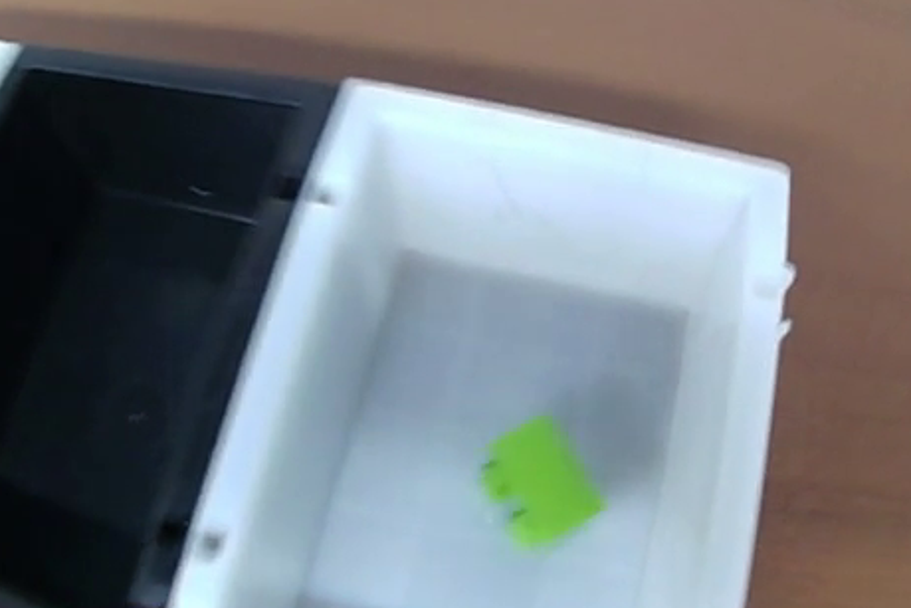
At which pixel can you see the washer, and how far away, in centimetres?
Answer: I can't tell, because I don't see any washer.
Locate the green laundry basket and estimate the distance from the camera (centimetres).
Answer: There isn't a green laundry basket in this view.
